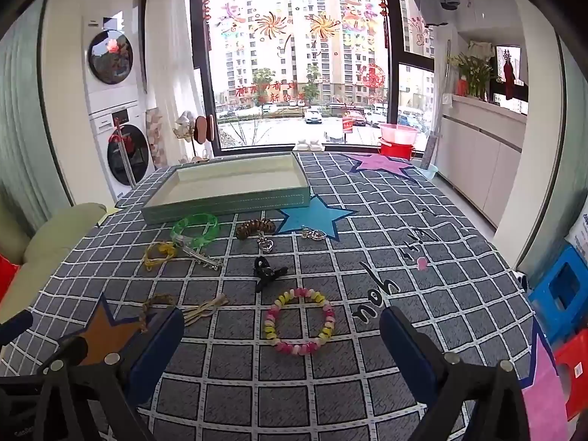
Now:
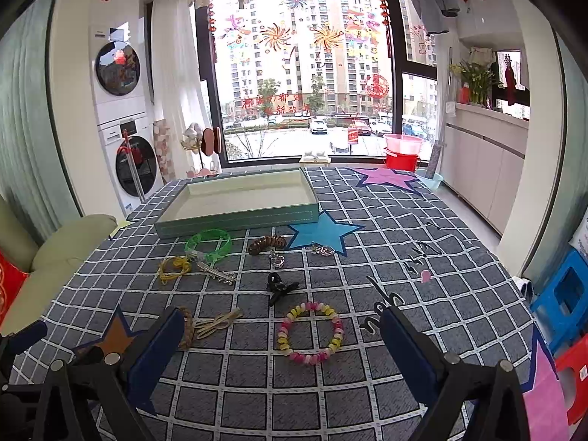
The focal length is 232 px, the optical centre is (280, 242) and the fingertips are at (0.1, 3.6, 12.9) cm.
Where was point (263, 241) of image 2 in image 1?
[250, 224]
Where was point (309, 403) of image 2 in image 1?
[298, 398]
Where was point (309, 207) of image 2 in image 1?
[300, 191]
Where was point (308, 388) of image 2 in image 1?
[296, 381]
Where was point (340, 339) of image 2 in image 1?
[331, 328]
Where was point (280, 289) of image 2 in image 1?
[268, 274]
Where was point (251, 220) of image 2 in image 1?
[239, 204]
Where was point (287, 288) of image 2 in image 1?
[276, 274]
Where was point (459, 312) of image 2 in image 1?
[458, 301]
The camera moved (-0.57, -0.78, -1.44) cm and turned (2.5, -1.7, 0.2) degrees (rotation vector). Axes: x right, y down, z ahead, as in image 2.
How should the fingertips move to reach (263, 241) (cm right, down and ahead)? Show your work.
Match in image 1: (250, 224)
Lens distortion: small
With the camera's turn undone = (250, 224) rotated by (-2.5, 1.7, -0.2) degrees = (257, 234)
Parallax in y = 234 - 241 = -7 px, too small to triangulate
Depth by eye ≈ 33.4 cm
Right of the camera ≈ -2.6 cm
Down from the camera ≈ -0.2 cm
From the fingertips = (right, down, depth) - fingertips = (-2.6, -0.2, 33.4) - (0.1, 3.6, 12.9) = (-2.7, -3.8, 20.5) cm
Between the fingers? no
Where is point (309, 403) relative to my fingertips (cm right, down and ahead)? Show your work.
Match in image 1: (298, 398)
Lens distortion: too large to triangulate
Depth by eye ≈ 15.4 cm
Right of the camera ≈ 2.3 cm
Down from the camera ≈ 13.1 cm
From the fingertips = (right, down, depth) - fingertips = (2.3, 13.1, 15.4) - (0.1, 3.6, 12.9) = (2.2, 9.5, 2.5) cm
Between the fingers? no
